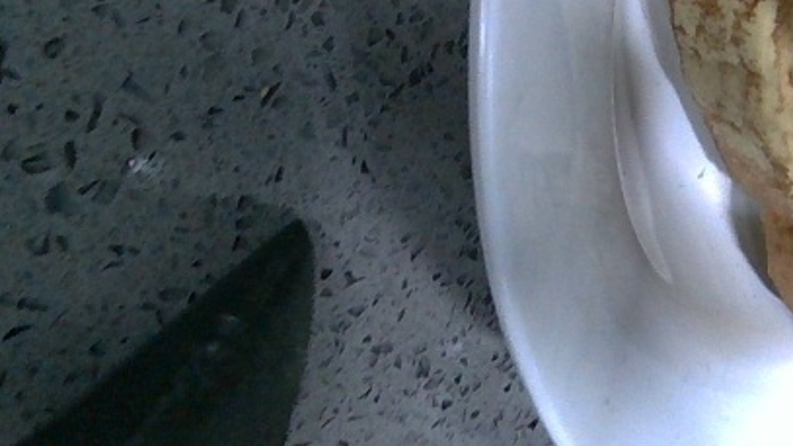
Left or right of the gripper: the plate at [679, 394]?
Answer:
Right
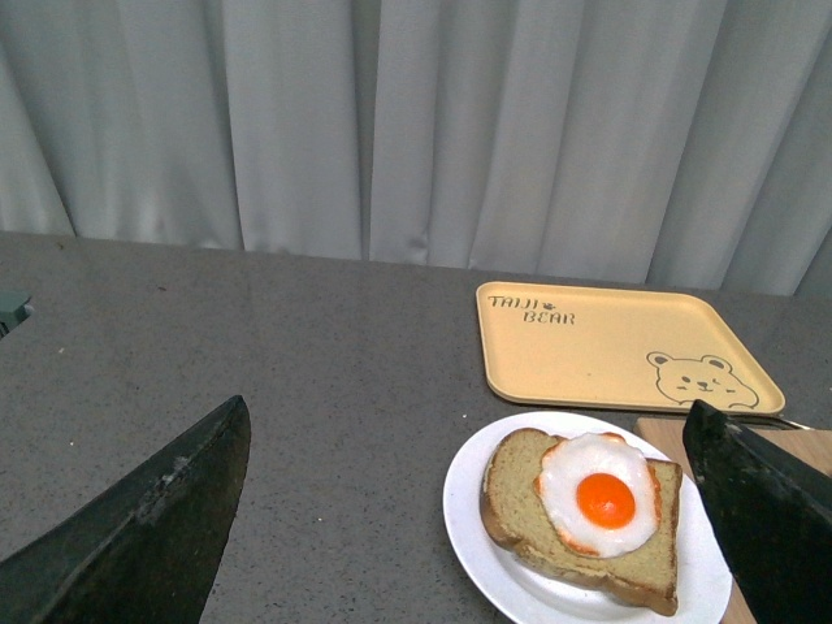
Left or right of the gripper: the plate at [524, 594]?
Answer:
Right
